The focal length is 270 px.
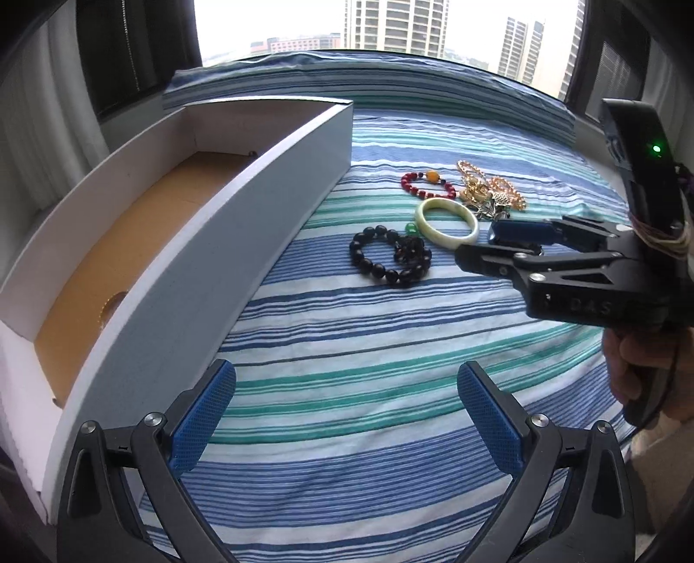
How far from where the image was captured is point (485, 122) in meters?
0.533

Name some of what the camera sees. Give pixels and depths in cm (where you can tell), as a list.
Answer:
- striped sheet (369, 355): 20.4 cm
- gold bead bracelet (106, 305)
- white box (243, 225): 18.4 cm
- folded striped roll (391, 87): 49.3 cm

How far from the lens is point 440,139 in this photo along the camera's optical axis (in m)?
0.434

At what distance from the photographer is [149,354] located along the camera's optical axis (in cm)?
12.6

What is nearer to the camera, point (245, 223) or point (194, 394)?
point (194, 394)

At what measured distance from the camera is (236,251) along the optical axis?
7.36 inches

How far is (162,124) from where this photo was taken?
30.4 cm

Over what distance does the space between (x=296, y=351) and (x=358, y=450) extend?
89mm

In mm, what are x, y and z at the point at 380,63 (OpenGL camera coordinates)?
(81, 515, -450)

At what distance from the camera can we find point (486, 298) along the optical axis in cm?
23.5

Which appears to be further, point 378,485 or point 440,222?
point 440,222

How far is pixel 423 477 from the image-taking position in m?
0.149

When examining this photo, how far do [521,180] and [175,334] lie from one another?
1.742ft

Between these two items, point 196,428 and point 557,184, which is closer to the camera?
point 196,428

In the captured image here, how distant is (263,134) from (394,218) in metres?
0.236

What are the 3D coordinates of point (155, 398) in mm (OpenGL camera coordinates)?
(-129, -76, -137)

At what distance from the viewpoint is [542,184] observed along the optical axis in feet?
1.235

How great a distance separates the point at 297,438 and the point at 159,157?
0.465 metres
